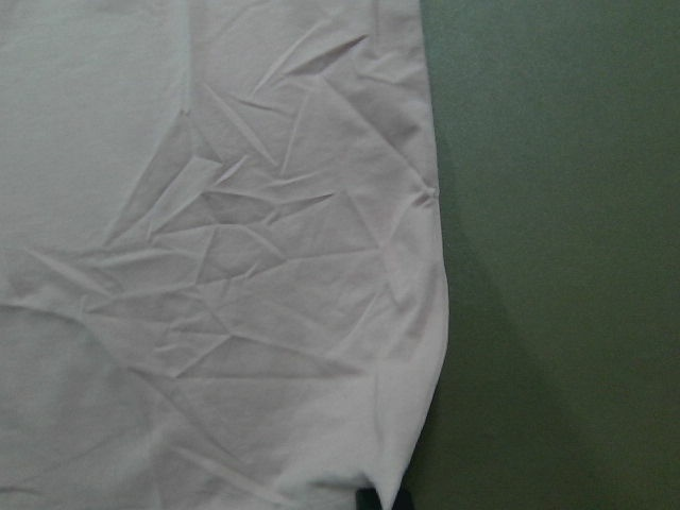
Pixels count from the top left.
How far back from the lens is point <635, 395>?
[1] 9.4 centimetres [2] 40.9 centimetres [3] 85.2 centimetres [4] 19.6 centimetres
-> 4
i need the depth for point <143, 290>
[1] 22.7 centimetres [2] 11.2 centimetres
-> 1
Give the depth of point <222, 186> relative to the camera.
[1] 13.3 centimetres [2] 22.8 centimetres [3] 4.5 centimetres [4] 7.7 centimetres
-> 2
